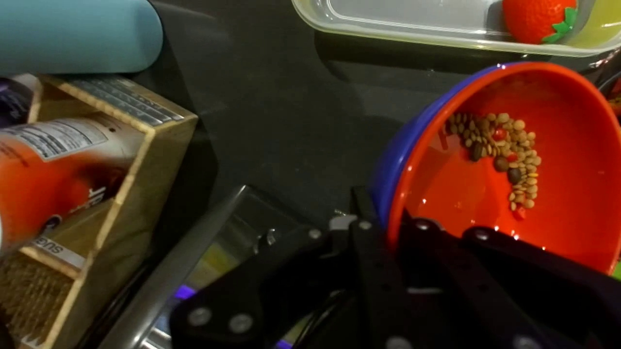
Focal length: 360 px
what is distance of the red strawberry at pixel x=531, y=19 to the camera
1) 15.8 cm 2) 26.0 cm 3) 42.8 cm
2) 26.0 cm
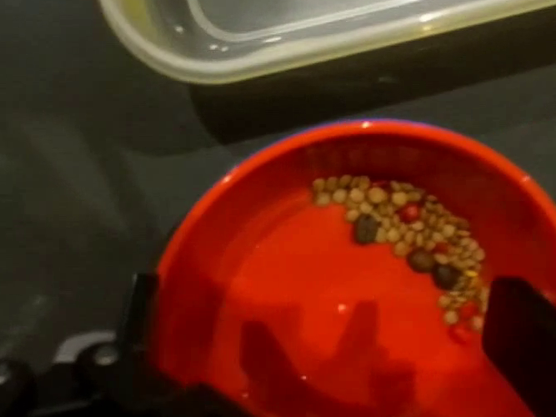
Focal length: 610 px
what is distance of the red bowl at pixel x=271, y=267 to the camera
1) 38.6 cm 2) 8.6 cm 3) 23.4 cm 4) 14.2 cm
3) 23.4 cm
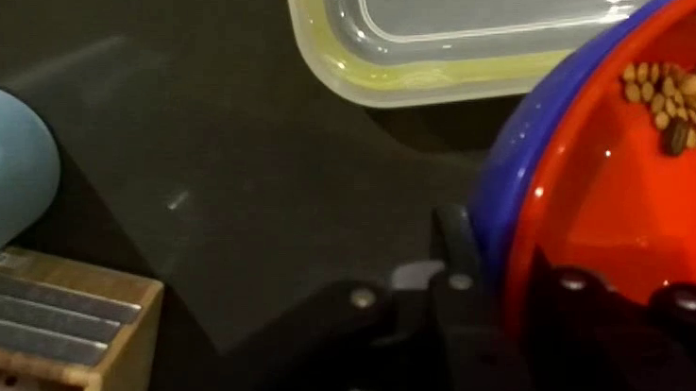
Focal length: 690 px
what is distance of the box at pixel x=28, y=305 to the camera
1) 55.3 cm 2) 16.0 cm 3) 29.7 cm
3) 29.7 cm
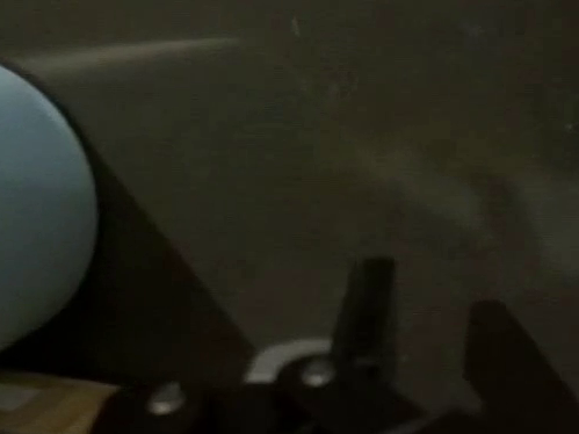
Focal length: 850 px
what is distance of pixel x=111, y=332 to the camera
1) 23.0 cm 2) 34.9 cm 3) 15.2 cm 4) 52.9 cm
1) 23.0 cm
